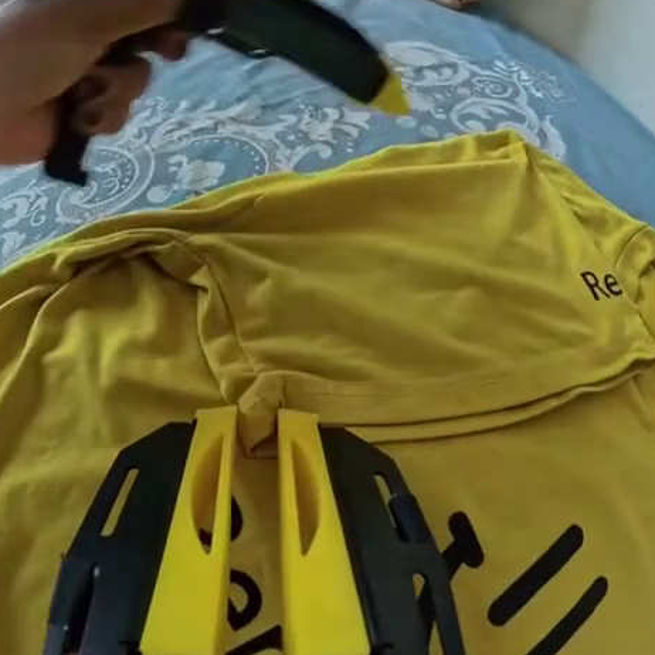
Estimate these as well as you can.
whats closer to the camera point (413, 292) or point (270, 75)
Point (413, 292).
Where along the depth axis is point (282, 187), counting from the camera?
About 12.2 inches.
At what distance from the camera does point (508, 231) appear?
About 13.5 inches.
